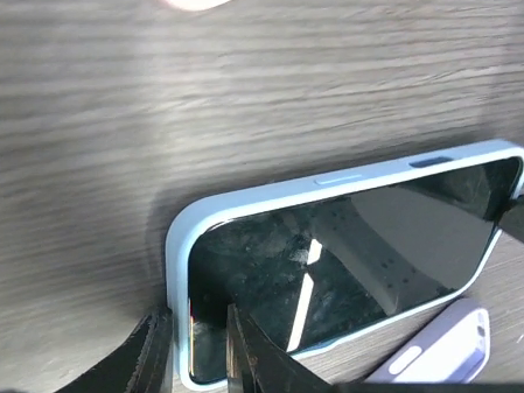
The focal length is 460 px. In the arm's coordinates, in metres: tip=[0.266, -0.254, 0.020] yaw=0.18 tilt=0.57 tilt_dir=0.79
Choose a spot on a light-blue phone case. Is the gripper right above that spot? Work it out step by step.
Light-blue phone case: at (179, 253)
Spot straight below the gripper: (199, 311)
Error right in the image ≈ -0.009 m
Error up in the image ≈ 0.027 m
Image right, in the arm's axes = (cos(yaw), sin(yaw)) = (cos(0.18), sin(0.18)) = (0.984, 0.179)
Image up, in the arm's axes = (-sin(yaw), cos(yaw)) = (-0.179, 0.984)
Move = error right · image right + error up · image up = -0.009 · (0.984, 0.179) + 0.027 · (-0.179, 0.984) = (-0.014, 0.025) m
New position = tip + move = (0.266, -0.254) + (-0.014, 0.025) = (0.252, -0.229) m
Length of the move = √((-0.014)² + 0.025²) = 0.029 m
Lined up (within 0.02 m)? 0.029 ≥ 0.02, so no
